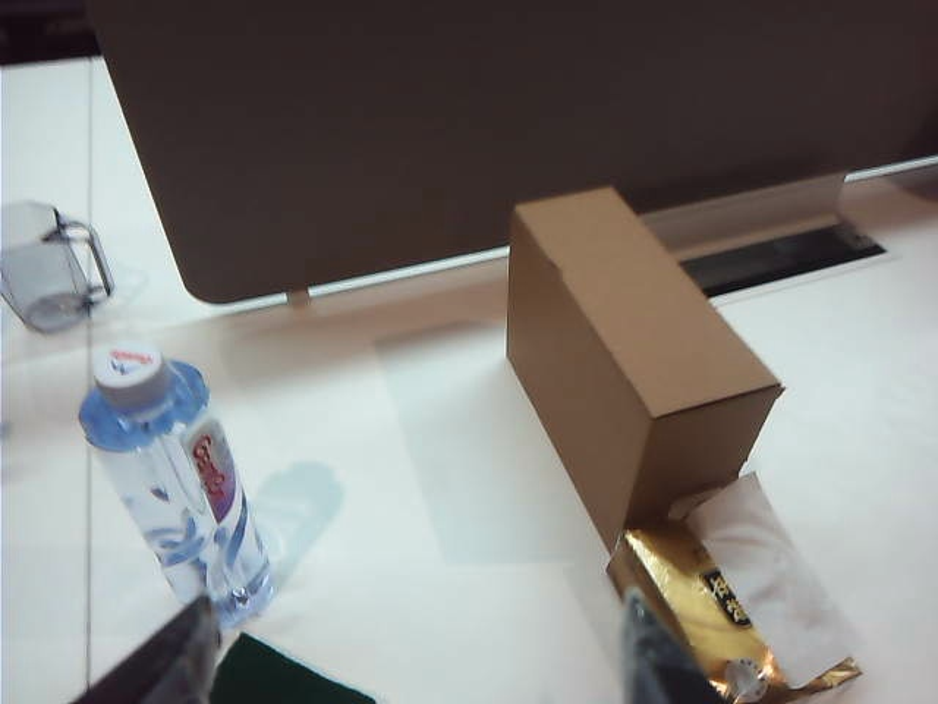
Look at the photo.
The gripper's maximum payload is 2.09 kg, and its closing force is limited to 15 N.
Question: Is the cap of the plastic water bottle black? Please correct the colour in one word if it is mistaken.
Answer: White

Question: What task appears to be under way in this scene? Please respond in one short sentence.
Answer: A gripper appears to be positioned over a table to handle the objects on it.

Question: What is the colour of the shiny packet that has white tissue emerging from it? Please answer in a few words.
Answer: Shiny gold

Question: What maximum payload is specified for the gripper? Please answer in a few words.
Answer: 2.09 kg

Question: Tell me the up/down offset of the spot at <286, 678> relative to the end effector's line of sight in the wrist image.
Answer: Estimate: 30.3 centimeters down.

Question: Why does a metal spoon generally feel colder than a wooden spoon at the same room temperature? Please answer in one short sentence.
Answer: Metal conducts heat away from the hand more quickly than wood does.

